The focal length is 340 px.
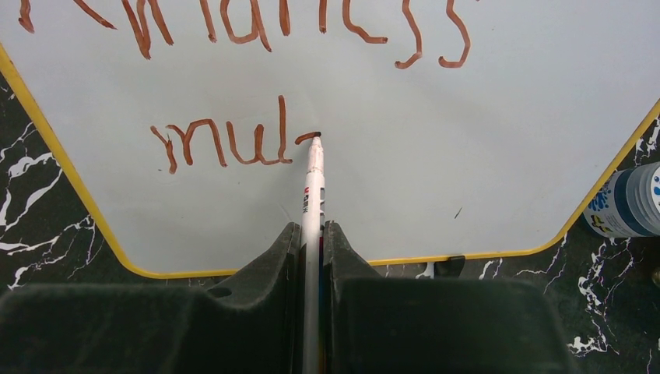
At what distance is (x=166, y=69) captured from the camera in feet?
0.518

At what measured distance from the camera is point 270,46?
0.512 ft

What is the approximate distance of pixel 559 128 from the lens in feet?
0.675

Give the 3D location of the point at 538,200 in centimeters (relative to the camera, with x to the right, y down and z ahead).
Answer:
(15.4, 0.8, 24.8)

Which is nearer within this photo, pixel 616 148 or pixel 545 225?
pixel 616 148

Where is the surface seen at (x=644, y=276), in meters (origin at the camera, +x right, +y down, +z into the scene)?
(0.321, 0.087, 0.341)

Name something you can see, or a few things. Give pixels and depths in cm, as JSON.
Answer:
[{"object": "dark red handwritten marker lettering", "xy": [220, 146], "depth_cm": 18.8}, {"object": "slim white marker pen", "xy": [314, 183], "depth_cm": 15.7}]

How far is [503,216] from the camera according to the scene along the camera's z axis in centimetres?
25.5

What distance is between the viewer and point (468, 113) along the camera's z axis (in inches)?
7.56

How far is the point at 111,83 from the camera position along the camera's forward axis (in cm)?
15.9

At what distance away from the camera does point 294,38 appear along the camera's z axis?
0.155m

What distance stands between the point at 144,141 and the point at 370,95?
12.4cm

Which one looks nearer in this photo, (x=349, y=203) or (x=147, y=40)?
(x=147, y=40)

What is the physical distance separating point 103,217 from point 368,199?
0.171 m

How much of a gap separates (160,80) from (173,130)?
0.091 ft

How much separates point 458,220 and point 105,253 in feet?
0.924

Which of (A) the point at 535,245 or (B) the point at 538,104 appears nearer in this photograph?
(B) the point at 538,104

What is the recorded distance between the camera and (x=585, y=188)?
0.244 metres
